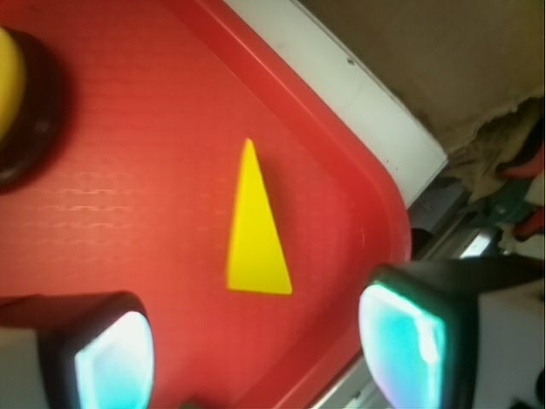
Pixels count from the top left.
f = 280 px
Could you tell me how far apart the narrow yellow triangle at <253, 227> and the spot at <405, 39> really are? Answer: Around 5.0 inches, point to point.
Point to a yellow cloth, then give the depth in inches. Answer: The camera can't see the yellow cloth from here.
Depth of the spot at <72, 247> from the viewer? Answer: Around 5.2 inches.
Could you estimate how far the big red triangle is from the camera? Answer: I can't answer that: there isn't a big red triangle in the photo.
